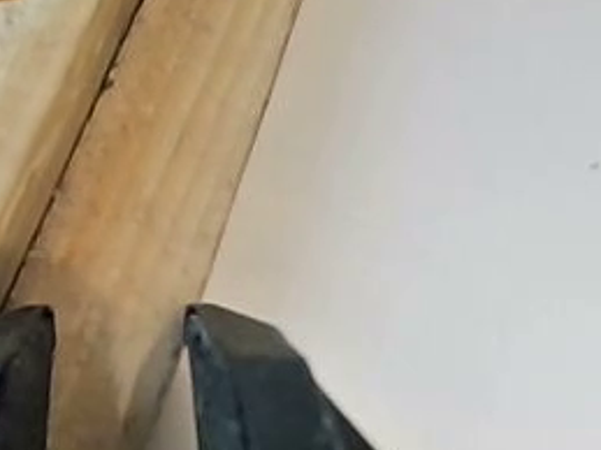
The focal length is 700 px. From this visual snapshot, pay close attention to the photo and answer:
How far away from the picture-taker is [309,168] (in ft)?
0.417

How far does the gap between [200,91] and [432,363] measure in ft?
0.185

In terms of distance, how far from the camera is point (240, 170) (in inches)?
4.43

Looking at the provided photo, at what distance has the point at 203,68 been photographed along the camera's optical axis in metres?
0.118

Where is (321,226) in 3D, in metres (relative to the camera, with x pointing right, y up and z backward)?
(0.003, 0.000, -0.122)

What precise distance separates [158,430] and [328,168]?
2.15 inches

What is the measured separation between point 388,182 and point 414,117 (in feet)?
0.048

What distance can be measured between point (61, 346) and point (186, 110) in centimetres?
4.4

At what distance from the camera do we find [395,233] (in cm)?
12.4

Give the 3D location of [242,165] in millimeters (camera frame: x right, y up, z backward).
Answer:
(-9, 9, -113)

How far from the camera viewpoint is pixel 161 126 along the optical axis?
112mm

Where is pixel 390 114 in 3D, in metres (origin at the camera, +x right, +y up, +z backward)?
(0.015, 0.020, -0.135)

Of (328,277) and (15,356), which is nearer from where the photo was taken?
(15,356)

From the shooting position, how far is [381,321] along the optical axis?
0.379ft

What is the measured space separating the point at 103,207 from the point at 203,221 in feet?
0.050

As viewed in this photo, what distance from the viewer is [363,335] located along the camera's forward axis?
0.114 meters

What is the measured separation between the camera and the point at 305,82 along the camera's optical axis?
136 mm

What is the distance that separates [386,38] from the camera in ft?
0.468

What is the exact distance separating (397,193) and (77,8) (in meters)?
0.061
